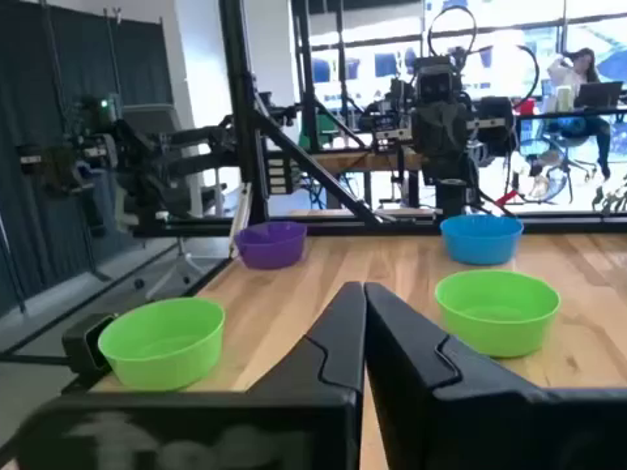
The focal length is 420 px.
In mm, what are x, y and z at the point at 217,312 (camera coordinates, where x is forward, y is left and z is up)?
(448, 99, -80)

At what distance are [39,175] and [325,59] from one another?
376.1 centimetres

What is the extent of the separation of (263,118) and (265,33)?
10.722 ft

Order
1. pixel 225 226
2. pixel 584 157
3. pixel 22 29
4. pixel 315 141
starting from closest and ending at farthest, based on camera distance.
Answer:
pixel 225 226, pixel 315 141, pixel 22 29, pixel 584 157

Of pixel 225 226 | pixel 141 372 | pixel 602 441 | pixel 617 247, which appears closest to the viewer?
pixel 602 441

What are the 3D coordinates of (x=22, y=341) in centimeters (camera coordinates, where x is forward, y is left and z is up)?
(233.2, 155.2, -56.9)

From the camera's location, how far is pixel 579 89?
3724mm

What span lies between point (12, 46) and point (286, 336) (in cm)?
288.8

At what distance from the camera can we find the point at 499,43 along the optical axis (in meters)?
4.10

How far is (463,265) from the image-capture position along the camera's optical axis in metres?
0.61

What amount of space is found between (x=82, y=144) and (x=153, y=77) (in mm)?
3076

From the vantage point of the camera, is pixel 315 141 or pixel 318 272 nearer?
pixel 318 272

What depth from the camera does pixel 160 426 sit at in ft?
0.11

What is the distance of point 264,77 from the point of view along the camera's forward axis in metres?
3.76

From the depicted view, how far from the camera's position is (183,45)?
3467 mm

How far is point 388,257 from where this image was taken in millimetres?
671

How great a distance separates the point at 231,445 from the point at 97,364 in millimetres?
461

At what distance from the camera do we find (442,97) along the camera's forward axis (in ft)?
1.92

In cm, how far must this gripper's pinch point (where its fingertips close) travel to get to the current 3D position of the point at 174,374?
33.1

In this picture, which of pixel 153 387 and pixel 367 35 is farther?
pixel 367 35

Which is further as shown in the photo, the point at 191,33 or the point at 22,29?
the point at 191,33

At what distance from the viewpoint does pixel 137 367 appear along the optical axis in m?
0.38

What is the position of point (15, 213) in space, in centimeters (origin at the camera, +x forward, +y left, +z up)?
(247.6, 169.2, 12.3)

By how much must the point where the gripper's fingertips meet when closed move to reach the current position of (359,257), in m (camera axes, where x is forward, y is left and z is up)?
(0.575, -0.059, -0.018)

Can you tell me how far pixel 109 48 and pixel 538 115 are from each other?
359.8 cm

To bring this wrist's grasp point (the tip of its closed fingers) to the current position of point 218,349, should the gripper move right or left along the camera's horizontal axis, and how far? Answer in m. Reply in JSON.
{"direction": "left", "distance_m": 0.111}

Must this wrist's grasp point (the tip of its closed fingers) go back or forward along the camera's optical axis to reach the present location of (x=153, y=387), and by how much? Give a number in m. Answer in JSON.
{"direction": "forward", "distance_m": 0.282}
